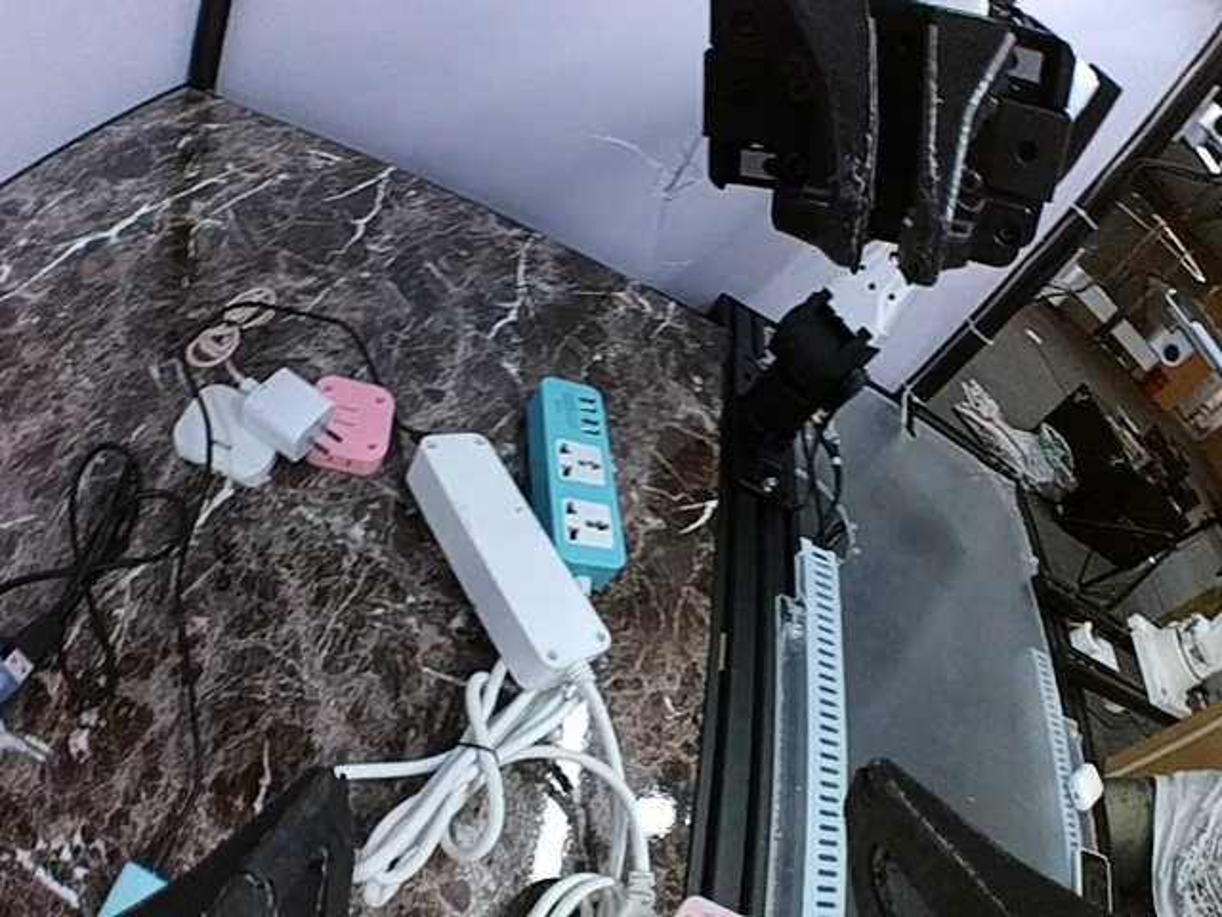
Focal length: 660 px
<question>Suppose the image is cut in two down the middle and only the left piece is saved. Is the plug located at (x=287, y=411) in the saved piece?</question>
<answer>yes</answer>
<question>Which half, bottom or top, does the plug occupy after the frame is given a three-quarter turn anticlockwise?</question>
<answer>top</answer>
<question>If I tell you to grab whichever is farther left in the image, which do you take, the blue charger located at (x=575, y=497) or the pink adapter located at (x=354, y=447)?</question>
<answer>the pink adapter</answer>
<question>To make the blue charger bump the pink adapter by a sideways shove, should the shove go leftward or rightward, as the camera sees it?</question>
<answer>leftward</answer>
